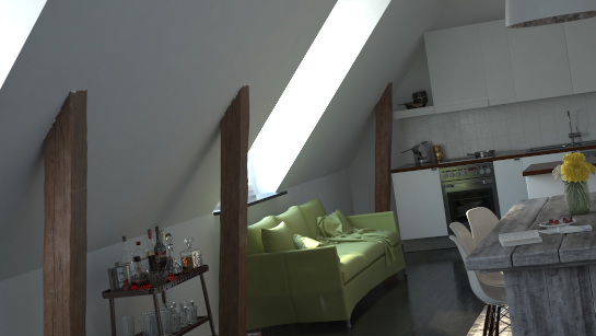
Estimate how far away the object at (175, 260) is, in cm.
597.3
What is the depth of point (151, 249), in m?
6.234
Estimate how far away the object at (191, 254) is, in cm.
626.2
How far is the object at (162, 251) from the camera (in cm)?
607.8
